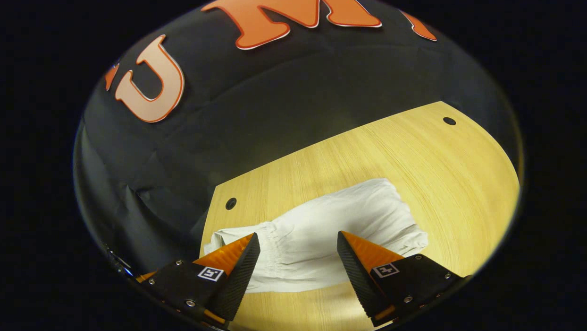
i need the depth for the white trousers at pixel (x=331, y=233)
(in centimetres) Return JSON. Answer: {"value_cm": 26.4}
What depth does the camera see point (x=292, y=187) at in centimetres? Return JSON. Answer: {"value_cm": 45.5}
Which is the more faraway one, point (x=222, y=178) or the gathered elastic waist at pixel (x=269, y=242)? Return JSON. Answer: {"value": "point (x=222, y=178)"}
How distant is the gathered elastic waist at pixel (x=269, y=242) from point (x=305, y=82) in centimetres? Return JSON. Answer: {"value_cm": 44.4}
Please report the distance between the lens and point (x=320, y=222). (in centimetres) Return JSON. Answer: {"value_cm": 29.0}
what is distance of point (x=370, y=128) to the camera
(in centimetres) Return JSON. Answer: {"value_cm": 47.1}
